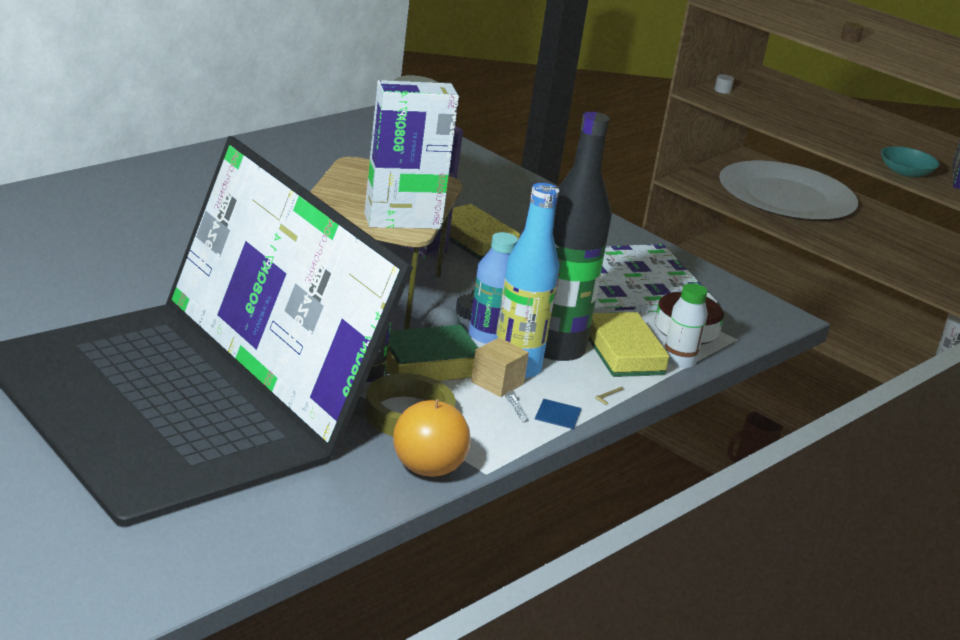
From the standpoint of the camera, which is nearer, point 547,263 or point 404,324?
point 547,263

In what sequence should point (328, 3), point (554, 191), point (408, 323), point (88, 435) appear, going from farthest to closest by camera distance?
point (328, 3) > point (408, 323) > point (554, 191) > point (88, 435)

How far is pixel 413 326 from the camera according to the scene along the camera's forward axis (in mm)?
1826

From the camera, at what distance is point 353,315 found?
5.039ft

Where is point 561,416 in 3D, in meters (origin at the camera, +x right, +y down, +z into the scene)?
(0.092, 0.109, 1.682)

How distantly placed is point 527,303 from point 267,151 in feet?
2.286

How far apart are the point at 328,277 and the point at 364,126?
85.2 centimetres

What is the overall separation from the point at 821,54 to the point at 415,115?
11.894ft

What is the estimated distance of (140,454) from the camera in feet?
4.914

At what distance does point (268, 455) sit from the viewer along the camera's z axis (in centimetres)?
152.5

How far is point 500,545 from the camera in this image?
2.645 m

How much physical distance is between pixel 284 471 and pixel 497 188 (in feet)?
2.729

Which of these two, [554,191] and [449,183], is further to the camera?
[449,183]

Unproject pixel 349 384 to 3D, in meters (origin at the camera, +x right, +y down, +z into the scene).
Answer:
(-0.134, 0.066, 1.530)

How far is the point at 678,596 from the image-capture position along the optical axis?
120.9 cm

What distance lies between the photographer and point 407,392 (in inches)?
66.07

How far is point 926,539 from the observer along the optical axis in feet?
5.232
